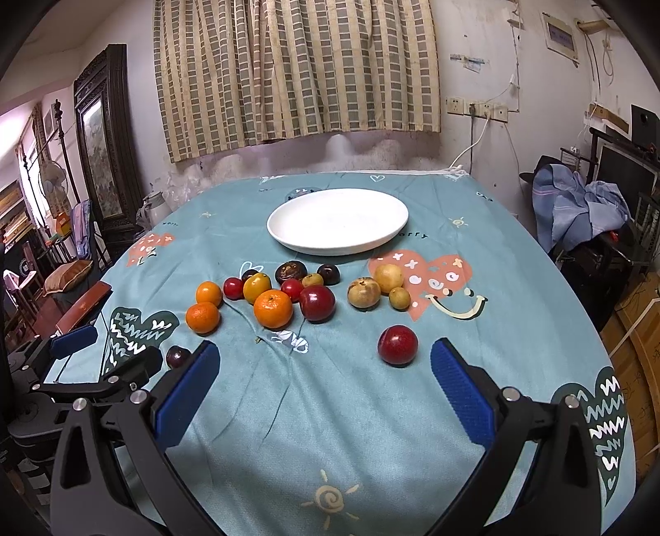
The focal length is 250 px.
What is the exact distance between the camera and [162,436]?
52 mm

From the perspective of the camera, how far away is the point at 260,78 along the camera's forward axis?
848 mm

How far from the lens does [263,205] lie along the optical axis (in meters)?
0.598

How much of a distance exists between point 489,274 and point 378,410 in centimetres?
24.5

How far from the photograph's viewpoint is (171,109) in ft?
3.361

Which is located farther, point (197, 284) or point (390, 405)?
point (197, 284)

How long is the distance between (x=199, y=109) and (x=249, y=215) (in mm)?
996

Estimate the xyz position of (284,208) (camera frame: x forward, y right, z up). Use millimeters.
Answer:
(508, -87, 126)

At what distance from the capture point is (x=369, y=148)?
1.125 meters

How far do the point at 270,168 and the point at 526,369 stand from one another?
1350 mm

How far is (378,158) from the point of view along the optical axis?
45.22 inches

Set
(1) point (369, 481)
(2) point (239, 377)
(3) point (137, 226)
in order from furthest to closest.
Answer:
(3) point (137, 226) > (2) point (239, 377) > (1) point (369, 481)

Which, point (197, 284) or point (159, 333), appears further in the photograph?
point (197, 284)

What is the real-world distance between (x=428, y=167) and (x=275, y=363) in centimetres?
120.2

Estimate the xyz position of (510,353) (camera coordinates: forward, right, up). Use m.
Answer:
(0.205, 0.195, -0.090)

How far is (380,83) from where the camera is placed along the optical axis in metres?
0.884

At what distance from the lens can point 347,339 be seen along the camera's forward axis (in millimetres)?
265

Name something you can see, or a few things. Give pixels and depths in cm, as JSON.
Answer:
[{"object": "lone red plum", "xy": [398, 344], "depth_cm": 21.8}]
